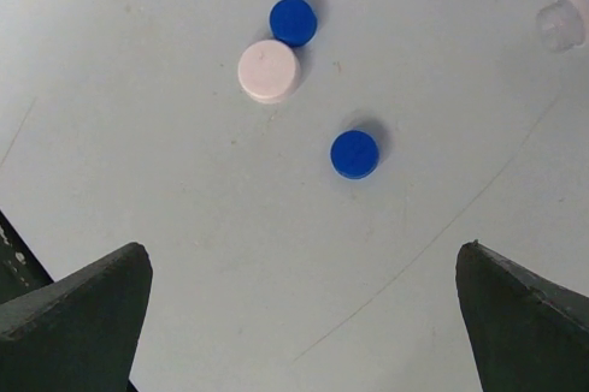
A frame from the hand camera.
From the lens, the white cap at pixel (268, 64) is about 33.6 centimeters away.
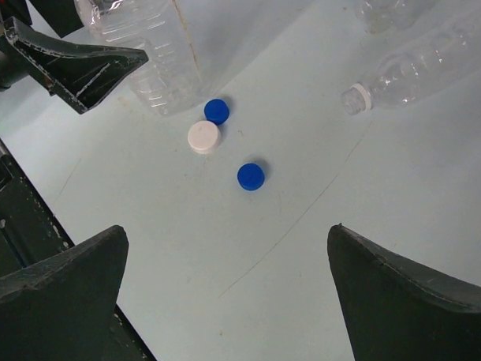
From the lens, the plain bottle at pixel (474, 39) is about 38.4 centimeters away.
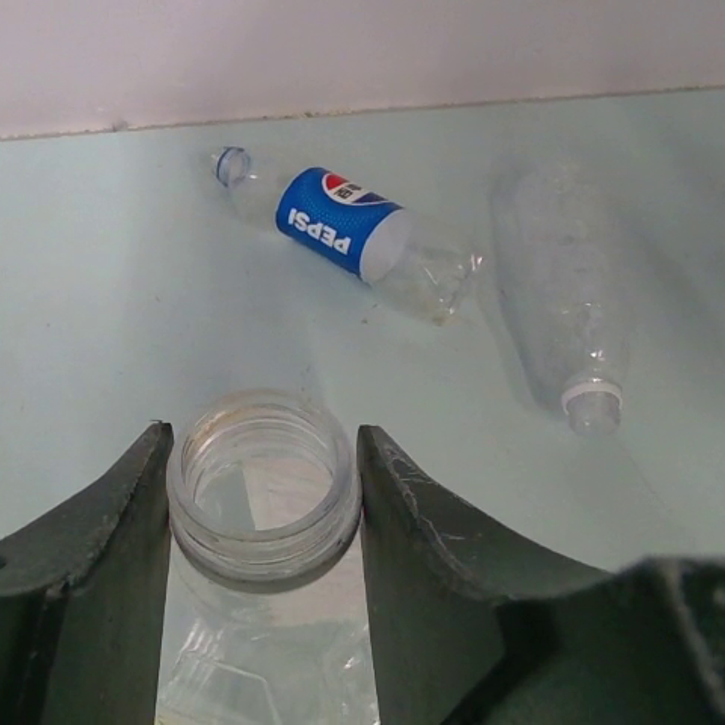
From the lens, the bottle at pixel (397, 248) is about 42.5 centimeters away.
